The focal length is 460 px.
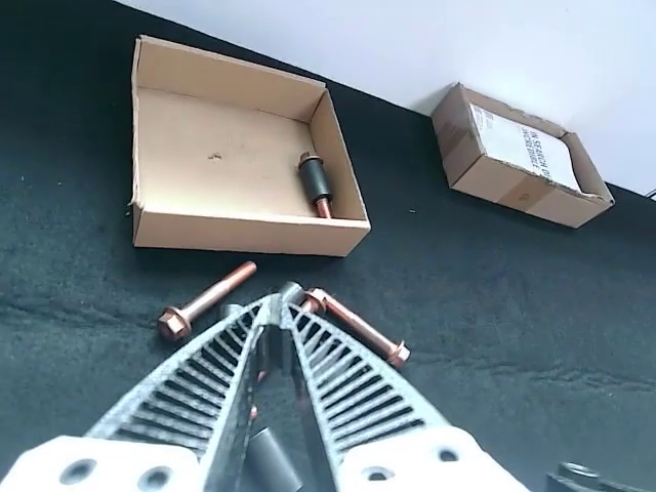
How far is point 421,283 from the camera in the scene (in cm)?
36.4

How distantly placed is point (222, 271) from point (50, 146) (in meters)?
0.131

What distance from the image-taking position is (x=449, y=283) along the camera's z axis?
38.0 cm

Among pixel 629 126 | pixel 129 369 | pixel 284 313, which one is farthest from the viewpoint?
pixel 629 126

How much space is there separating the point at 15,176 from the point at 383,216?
256 millimetres

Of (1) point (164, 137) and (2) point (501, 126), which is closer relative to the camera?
(1) point (164, 137)

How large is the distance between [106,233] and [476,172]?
1.087 ft

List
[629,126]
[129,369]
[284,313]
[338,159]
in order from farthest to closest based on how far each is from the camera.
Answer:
[629,126] → [338,159] → [129,369] → [284,313]

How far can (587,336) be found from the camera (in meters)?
0.431

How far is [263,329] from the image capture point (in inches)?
4.55

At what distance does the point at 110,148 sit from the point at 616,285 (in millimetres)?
512

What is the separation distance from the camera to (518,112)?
1.744ft

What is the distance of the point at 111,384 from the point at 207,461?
0.571ft

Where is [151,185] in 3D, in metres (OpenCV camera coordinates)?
(-0.105, -0.034, 0.293)

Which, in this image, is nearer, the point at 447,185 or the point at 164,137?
the point at 164,137

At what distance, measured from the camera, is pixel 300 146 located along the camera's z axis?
1.262ft

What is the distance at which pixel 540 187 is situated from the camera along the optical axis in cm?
47.2

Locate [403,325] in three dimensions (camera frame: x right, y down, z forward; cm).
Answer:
(6.1, 6.2, 33.3)

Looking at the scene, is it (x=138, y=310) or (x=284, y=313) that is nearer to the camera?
(x=284, y=313)

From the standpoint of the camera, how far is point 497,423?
1.079ft

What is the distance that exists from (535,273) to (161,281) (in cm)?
34.8

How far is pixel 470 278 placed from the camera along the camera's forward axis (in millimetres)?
397

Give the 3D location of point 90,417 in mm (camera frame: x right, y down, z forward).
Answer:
(-104, 82, 214)
